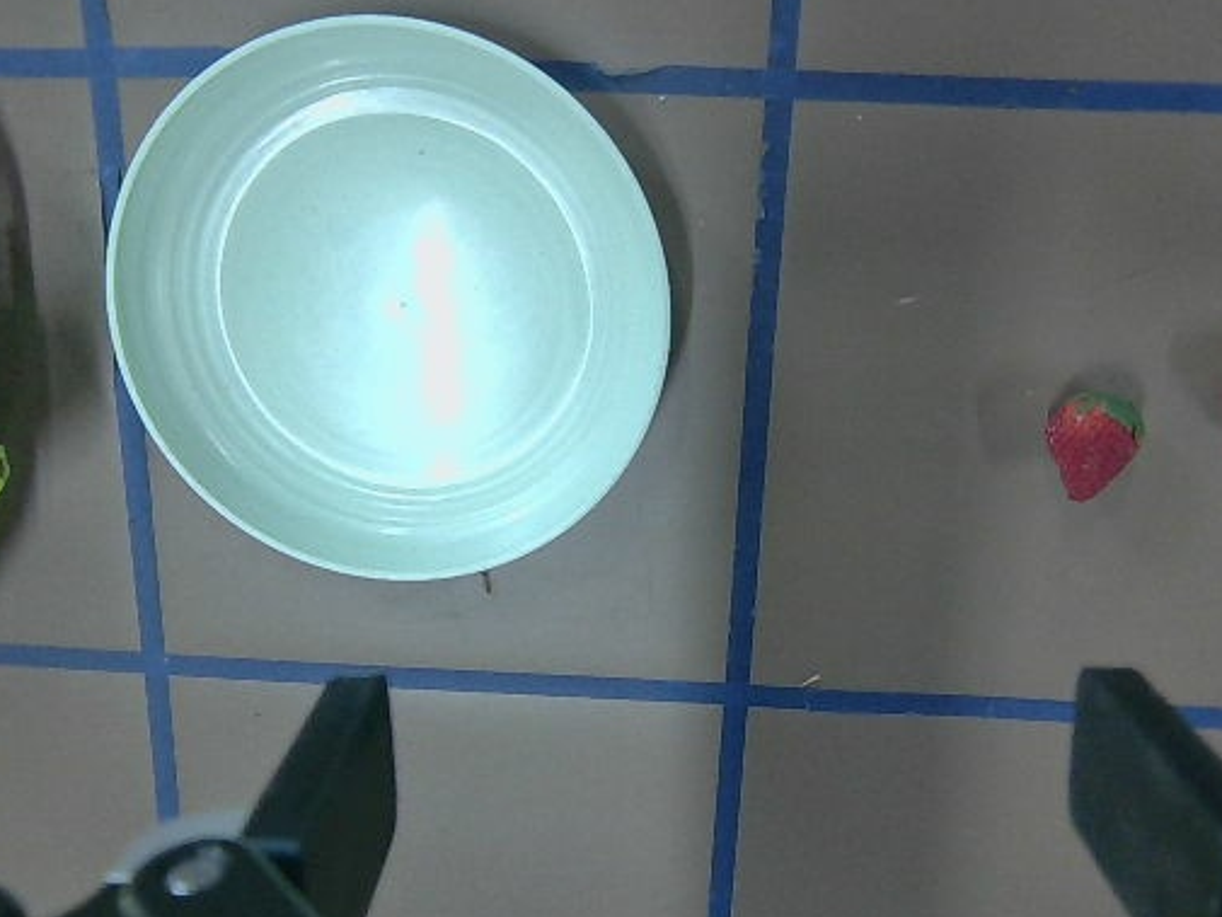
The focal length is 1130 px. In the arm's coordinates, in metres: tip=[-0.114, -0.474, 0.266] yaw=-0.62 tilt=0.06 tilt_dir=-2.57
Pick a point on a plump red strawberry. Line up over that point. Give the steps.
Plump red strawberry: at (1094, 431)
Going straight down, the gripper lands at: (711, 339)
Error right in the image ~ 0.133 m
Error up in the image ~ -0.029 m
Image right, in the arm's axes = (cos(yaw), sin(yaw)) = (cos(-0.62), sin(-0.62)) = (0.814, -0.581)
Image up, in the arm's axes = (-sin(yaw), cos(yaw)) = (0.581, 0.814)
Move = error right * image right + error up * image up = 0.133 * (0.814, -0.581) + (-0.029) * (0.581, 0.814) = (0.091, -0.101) m
Target = tip + move = (-0.114, -0.474) + (0.091, -0.101) = (-0.023, -0.575) m
Length of the move = sqrt(0.091**2 + (-0.101)**2) = 0.136 m
Lined up before the move (within 0.02 m)? 0.136 >= 0.02, so no
